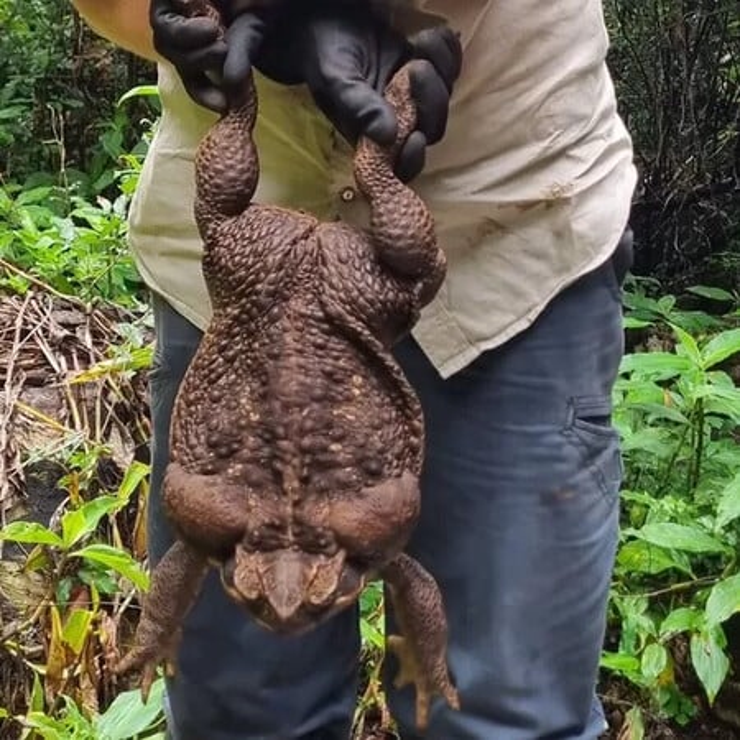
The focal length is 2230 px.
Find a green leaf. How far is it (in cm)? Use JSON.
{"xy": [679, 538], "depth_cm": 215.0}
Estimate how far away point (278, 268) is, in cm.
118.2
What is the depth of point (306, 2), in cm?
128.3
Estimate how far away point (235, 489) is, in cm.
114.6
